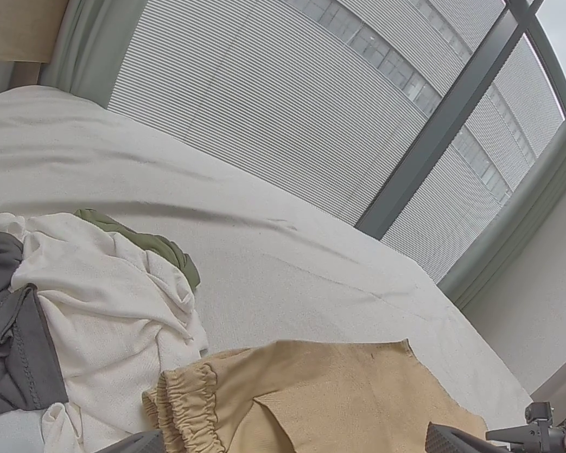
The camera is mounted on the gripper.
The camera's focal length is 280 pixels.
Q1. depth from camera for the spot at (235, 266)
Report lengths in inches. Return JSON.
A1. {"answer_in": 16}

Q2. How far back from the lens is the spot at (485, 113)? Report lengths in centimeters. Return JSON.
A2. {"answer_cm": 127}

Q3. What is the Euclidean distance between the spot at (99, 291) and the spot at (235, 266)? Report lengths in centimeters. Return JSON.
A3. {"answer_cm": 25}

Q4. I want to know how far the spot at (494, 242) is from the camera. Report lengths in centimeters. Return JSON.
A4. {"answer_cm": 154}

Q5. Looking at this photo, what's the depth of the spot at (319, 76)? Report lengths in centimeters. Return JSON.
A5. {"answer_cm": 116}

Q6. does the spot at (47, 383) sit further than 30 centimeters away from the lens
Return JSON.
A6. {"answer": false}

